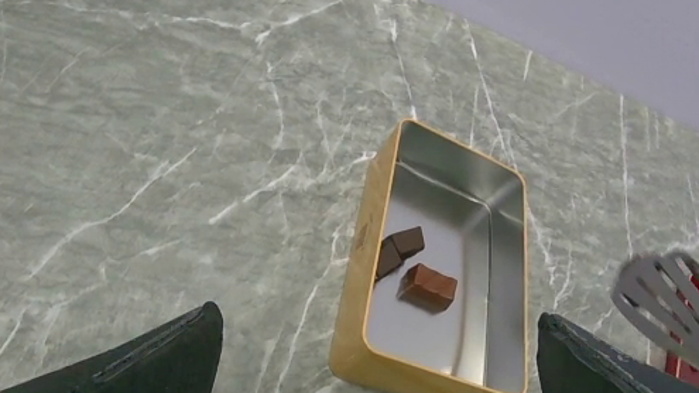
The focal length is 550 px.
**More than 9 centimetres wide: is that true of the dark chunk at <427, 287>? (Y/N)**
N

